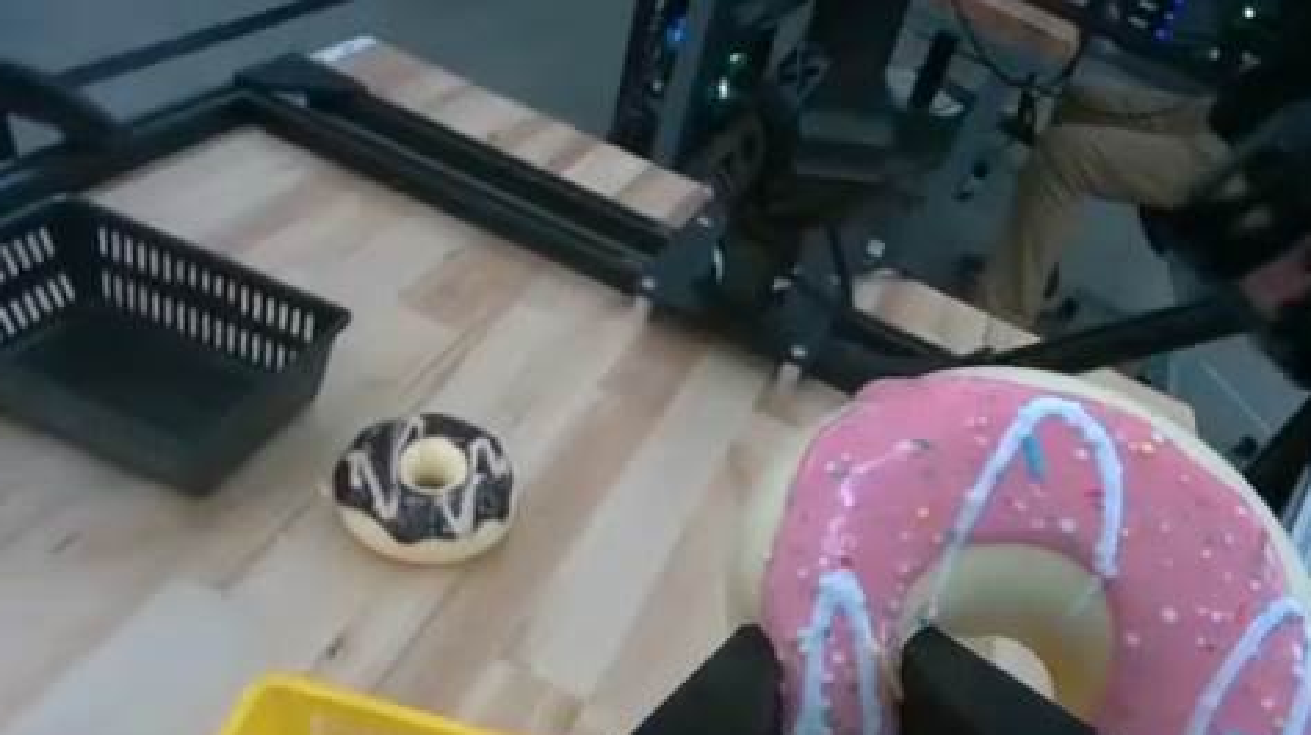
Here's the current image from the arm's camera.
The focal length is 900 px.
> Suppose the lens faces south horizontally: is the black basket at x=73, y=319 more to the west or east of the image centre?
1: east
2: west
1
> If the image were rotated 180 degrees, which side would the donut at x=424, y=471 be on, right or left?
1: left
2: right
2
